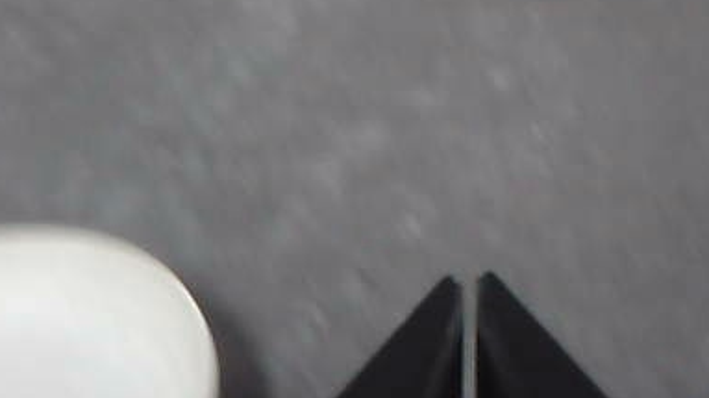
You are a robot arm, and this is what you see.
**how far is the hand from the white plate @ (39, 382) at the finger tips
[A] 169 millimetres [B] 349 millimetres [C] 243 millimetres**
C

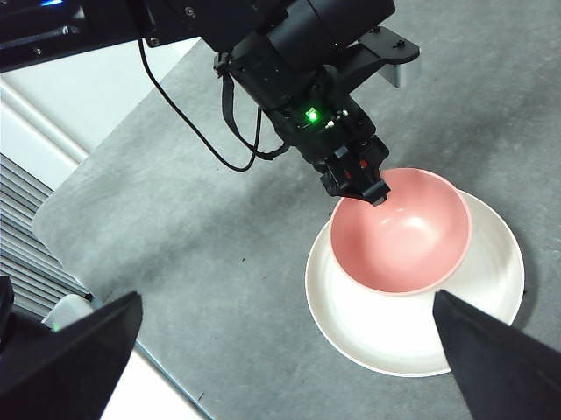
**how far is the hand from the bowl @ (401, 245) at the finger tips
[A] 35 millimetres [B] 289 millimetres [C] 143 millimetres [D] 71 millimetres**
B

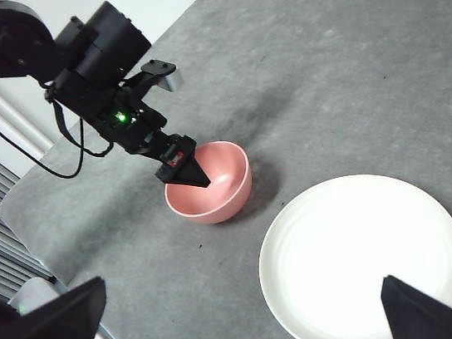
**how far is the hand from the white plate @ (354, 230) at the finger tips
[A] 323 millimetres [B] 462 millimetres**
A

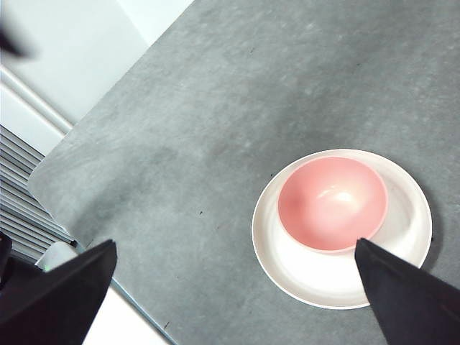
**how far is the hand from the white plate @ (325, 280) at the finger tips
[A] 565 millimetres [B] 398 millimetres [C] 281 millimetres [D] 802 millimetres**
C

